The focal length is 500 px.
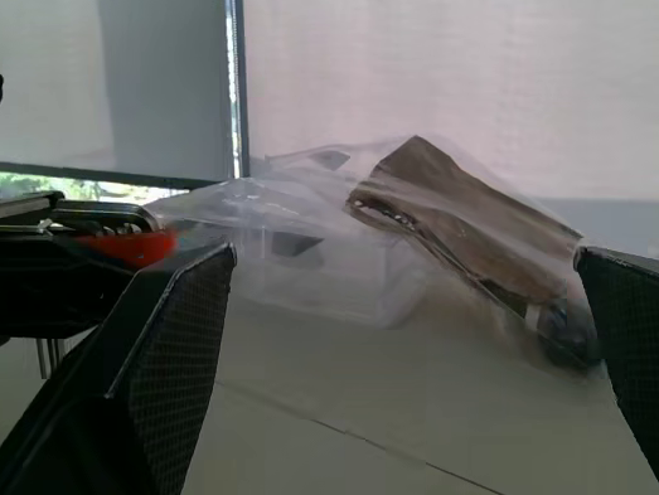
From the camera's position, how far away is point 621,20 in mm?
654

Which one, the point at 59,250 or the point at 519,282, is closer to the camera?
the point at 59,250

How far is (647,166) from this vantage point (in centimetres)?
67.3

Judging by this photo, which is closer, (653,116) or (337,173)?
(337,173)

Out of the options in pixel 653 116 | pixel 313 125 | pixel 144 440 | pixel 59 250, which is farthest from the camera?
pixel 313 125

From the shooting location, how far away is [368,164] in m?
0.48

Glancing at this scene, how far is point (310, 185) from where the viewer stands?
44.8 centimetres

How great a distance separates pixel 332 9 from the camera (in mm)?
862

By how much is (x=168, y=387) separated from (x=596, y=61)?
78.0 centimetres

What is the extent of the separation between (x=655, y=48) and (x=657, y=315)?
73.6 centimetres

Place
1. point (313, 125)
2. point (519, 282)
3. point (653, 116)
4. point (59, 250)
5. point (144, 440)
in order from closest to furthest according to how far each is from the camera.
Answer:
1. point (144, 440)
2. point (59, 250)
3. point (519, 282)
4. point (653, 116)
5. point (313, 125)

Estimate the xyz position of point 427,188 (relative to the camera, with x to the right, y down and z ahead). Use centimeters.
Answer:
(9.4, -5.7, 47.6)

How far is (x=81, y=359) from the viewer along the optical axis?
64 mm

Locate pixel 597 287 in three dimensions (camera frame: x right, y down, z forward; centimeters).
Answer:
(5.2, 0.8, 9.5)

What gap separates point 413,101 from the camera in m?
0.83

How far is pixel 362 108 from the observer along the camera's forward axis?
0.88 m

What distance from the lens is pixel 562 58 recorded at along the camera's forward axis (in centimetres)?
70.2

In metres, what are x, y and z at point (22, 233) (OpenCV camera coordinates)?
(-0.084, -0.004, 0.137)

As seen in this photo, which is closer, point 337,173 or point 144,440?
point 144,440

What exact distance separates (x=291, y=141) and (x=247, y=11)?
263 millimetres

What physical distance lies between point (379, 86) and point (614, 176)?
396mm

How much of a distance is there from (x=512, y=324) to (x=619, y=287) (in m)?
0.35

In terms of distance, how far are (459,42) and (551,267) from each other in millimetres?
494
